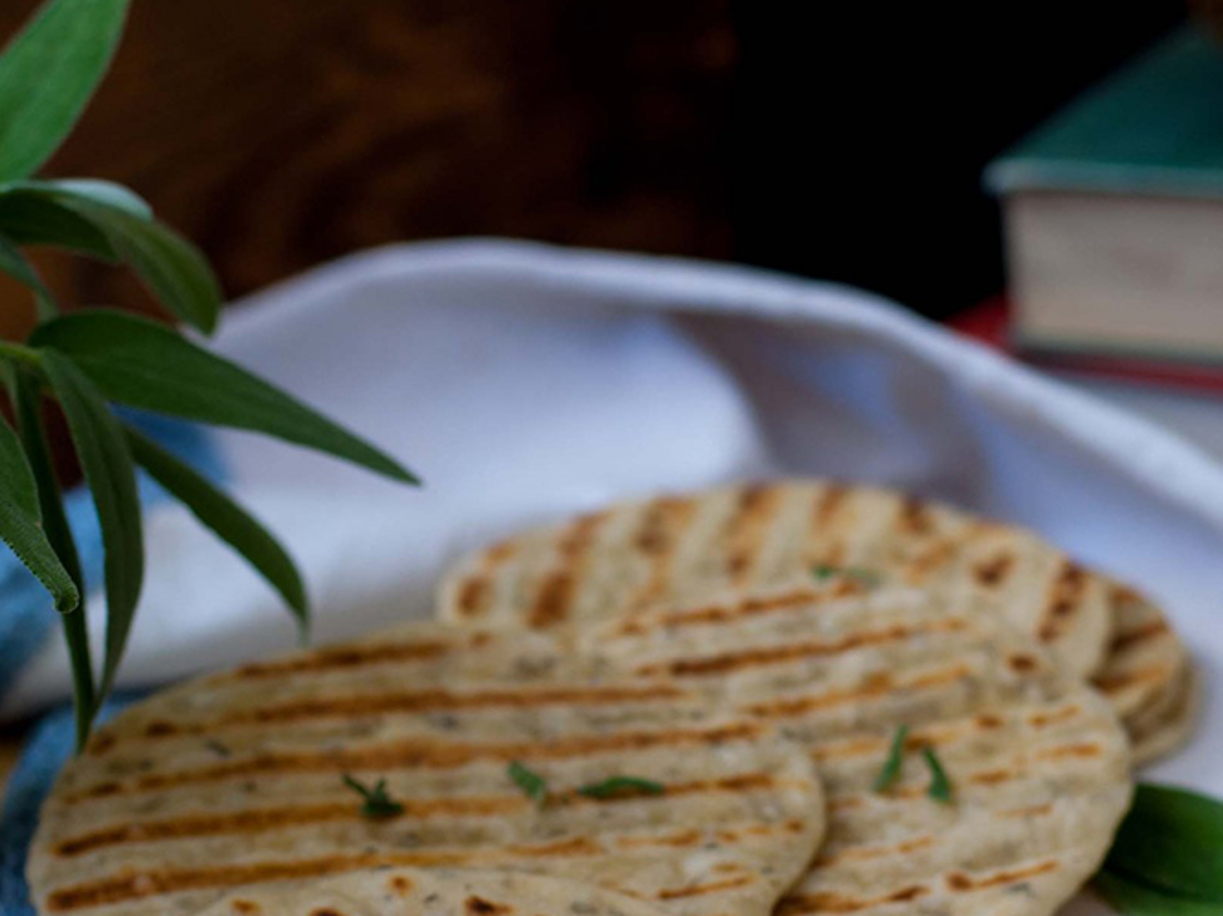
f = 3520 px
Looking at the spot at pixel column 458, row 169 and the spot at pixel column 996, row 878, what sits nearer the lens is the spot at pixel column 996, row 878.
The sage leaf garnish at column 197, row 384 is at a depth of 0.584 meters.
In camera coordinates, the spot at pixel column 197, row 103 has a depth of 0.895 meters.
In camera coordinates, the spot at pixel column 329, row 667 has a depth of 0.637 meters.
The vector from the sage leaf garnish at column 197, row 384 to the spot at pixel column 329, row 667 has a length of 0.073 meters.
The spot at pixel column 996, row 878 and the spot at pixel column 197, row 103 are 0.398 meters apart.
